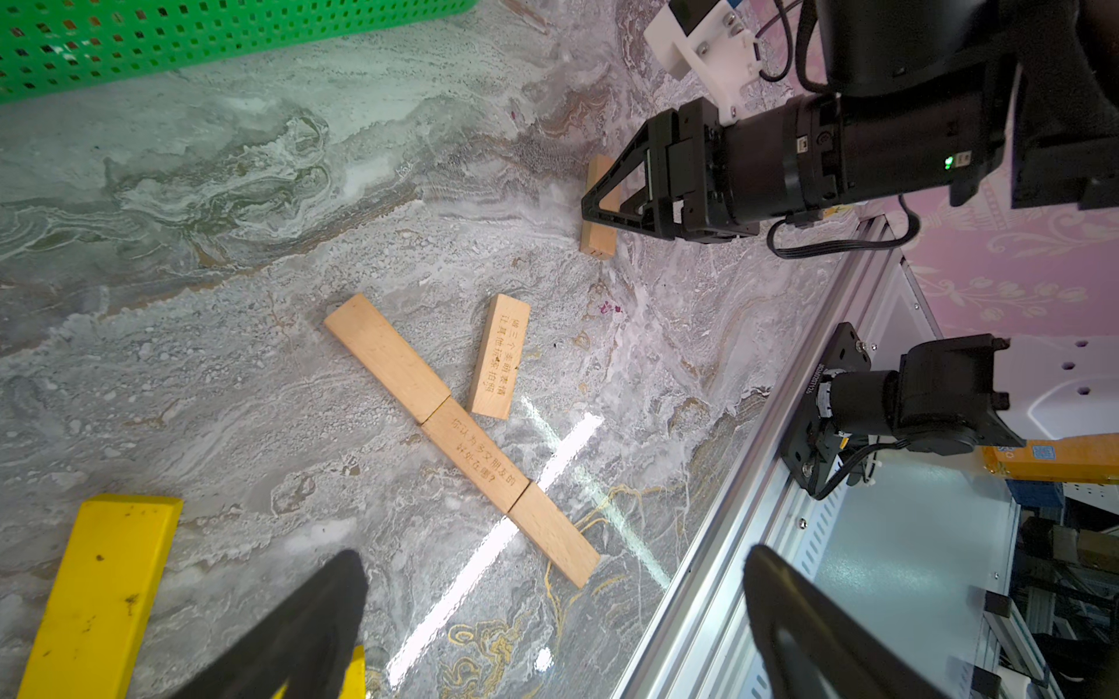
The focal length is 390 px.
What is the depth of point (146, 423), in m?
0.18
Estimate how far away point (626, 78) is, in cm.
35.4
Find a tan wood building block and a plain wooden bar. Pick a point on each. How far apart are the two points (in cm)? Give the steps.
Tan wood building block: at (507, 321), depth ≈ 25.9 cm
Plain wooden bar: at (359, 326), depth ≈ 21.6 cm
Offset in the image plane ≈ 7.7 cm
Depth offset = 25.9 - 21.6 = 4.3 cm
Distance = √(offset in the image plane² + depth offset²) = √(7.7² + 4.3²) = 8.8 cm
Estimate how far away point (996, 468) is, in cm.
64.6
